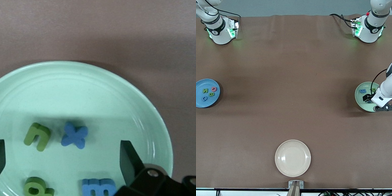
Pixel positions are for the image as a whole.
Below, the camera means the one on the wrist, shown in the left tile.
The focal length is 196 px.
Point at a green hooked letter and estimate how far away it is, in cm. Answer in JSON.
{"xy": [43, 136], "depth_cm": 19.8}
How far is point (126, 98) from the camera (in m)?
0.182
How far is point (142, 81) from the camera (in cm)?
18.8
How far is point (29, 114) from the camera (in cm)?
20.3
